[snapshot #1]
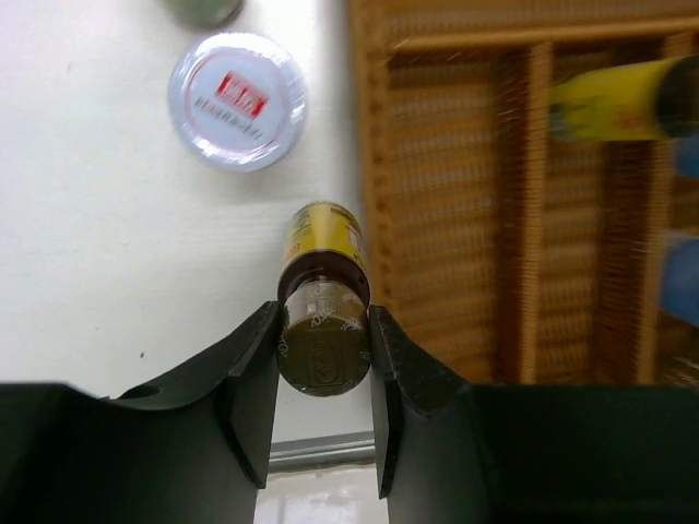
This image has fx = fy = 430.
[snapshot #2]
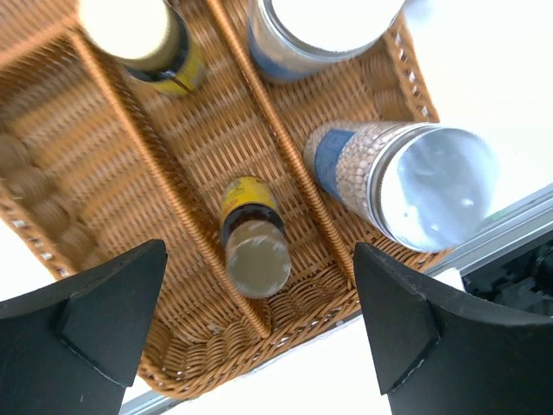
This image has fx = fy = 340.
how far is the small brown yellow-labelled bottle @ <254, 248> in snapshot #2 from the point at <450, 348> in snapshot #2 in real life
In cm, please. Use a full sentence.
The distance of the point at <450, 348> in snapshot #2 from the small brown yellow-labelled bottle @ <254, 248> in snapshot #2 is about 9.0 centimeters.
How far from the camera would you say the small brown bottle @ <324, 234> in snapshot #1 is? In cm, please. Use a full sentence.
The depth of the small brown bottle @ <324, 234> in snapshot #1 is 18.9 centimeters.
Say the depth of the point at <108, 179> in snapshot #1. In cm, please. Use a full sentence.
The point at <108, 179> in snapshot #1 has a depth from the camera of 28.3 centimeters.
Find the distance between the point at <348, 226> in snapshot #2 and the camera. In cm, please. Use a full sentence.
From the lens, the point at <348, 226> in snapshot #2 is about 31.4 centimeters away.
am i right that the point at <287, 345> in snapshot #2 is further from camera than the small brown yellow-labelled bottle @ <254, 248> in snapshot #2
yes
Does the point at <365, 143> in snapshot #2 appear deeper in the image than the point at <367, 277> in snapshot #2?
yes
